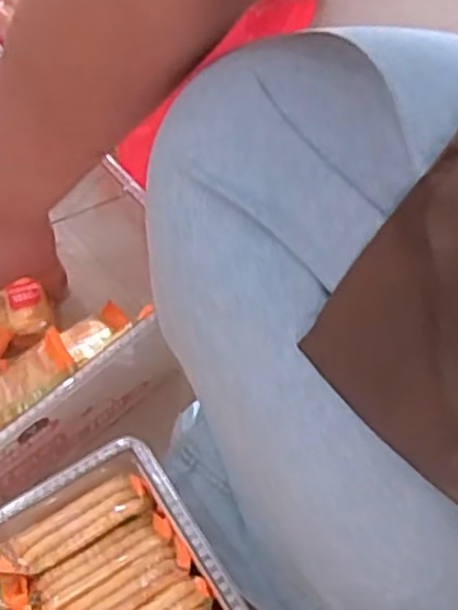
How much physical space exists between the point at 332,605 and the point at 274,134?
0.765 ft

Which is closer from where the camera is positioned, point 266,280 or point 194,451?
point 266,280

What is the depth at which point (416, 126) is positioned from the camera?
32.1cm

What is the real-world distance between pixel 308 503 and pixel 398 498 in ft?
0.141

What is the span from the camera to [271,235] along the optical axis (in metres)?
0.318

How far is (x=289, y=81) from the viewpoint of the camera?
1.040 ft

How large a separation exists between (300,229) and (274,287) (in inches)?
1.09

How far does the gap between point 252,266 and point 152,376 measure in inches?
8.40

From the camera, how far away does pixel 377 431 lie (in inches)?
12.47

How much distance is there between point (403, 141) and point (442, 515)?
16.9 centimetres

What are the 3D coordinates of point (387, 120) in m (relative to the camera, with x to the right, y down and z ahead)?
(0.067, -0.077, 0.317)

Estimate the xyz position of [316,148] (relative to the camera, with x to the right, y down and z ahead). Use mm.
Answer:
(36, -65, 311)

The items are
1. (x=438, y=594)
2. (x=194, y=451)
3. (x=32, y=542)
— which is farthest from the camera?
(x=194, y=451)

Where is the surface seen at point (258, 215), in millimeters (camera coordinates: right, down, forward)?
(13, -38, 318)

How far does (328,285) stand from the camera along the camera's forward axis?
1.036ft

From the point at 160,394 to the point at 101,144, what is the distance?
0.204m

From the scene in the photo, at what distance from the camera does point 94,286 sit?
0.586 m

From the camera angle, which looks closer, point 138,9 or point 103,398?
point 138,9

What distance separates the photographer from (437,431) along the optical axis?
1.028 feet

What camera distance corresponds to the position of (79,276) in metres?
0.587

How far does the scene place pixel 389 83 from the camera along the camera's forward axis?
323 mm

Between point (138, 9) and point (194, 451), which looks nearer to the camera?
point (138, 9)

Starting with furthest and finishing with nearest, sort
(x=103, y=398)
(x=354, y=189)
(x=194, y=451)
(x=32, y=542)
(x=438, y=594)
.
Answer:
(x=103, y=398), (x=194, y=451), (x=32, y=542), (x=438, y=594), (x=354, y=189)
